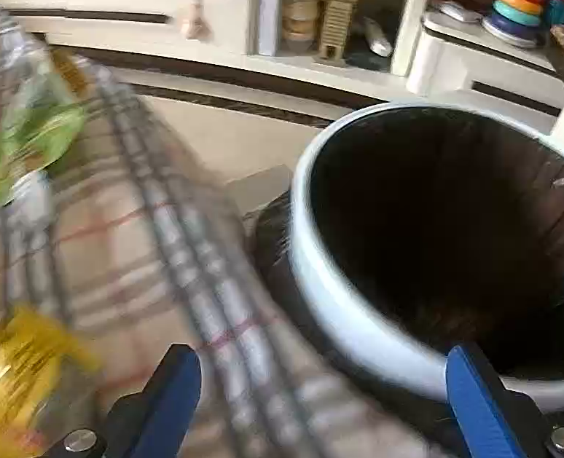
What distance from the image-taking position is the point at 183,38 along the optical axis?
1.105m

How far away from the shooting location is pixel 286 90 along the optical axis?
1172 millimetres

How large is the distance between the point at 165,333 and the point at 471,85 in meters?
1.045

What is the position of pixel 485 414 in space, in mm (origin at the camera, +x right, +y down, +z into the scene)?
(42, 39, 81)

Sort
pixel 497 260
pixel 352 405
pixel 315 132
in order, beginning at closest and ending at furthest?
pixel 352 405
pixel 497 260
pixel 315 132

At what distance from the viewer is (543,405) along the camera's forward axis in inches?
5.57

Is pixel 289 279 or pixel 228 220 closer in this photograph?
pixel 289 279

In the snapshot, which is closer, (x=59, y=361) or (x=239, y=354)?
(x=59, y=361)

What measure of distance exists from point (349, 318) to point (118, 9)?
1.215 meters

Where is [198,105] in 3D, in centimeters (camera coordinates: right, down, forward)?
(-22.6, -32.9, 115.2)

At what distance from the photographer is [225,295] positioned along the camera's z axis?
0.593 feet

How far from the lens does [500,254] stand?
305 millimetres

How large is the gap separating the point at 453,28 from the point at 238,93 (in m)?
0.585

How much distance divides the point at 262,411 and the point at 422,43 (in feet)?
3.366

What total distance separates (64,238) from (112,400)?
8.5 cm

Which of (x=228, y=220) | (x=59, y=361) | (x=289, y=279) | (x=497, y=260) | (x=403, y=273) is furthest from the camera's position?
(x=403, y=273)

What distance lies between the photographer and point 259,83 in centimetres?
117.3

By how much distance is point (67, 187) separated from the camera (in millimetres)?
218

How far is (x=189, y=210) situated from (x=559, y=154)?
23.3 cm

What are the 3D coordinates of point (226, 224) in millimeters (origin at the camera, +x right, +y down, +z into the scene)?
(-28, -2, 227)

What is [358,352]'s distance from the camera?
0.167 metres

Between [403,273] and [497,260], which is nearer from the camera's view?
[497,260]

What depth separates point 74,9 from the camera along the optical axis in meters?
1.099
